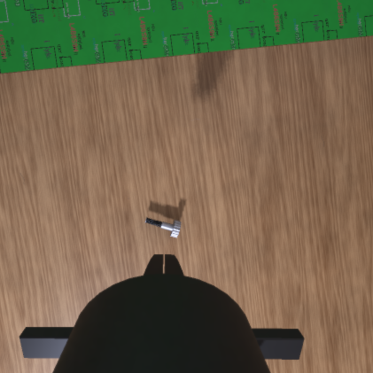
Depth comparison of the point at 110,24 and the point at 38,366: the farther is the point at 110,24.
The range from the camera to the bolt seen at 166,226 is 24.1 cm.
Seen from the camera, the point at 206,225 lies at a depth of 26.2 cm.
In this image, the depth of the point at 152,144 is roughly 25.2 cm.
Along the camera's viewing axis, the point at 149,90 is 25.1 cm out.
